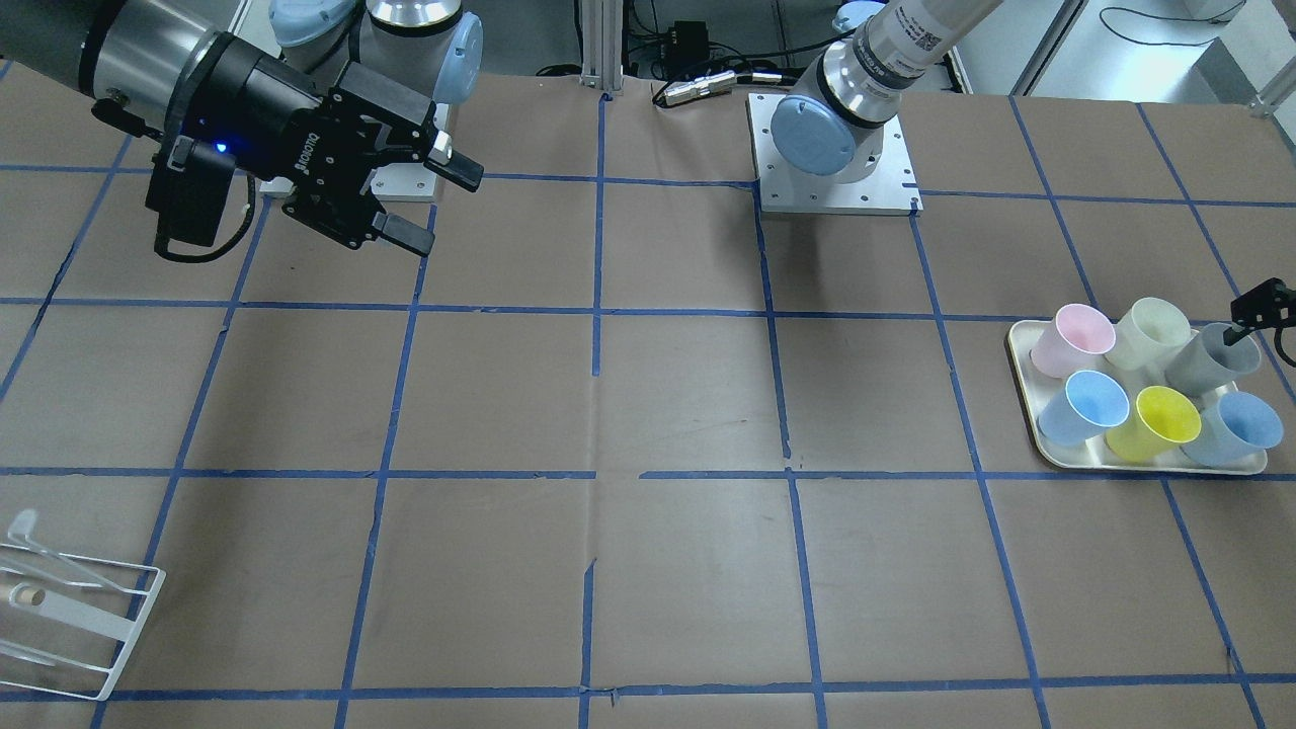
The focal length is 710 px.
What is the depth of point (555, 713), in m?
0.72
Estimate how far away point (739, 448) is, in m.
0.88
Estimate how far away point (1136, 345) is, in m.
0.91
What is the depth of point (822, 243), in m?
1.05
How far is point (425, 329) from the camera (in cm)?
94.4
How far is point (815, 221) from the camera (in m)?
1.07
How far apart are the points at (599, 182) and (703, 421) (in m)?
0.43
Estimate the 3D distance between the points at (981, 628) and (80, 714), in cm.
93.6
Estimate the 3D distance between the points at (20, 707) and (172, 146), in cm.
65.7
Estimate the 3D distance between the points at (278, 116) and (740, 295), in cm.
66.3
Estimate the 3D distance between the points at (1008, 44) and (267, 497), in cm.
279.2
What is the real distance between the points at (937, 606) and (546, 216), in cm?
73.1
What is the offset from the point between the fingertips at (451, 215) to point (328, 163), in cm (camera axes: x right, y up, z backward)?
-6.3, 2.1, 6.0
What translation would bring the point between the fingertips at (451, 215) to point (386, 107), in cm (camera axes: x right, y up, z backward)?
-1.5, 4.7, 8.7
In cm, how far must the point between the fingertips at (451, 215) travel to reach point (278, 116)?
12.6
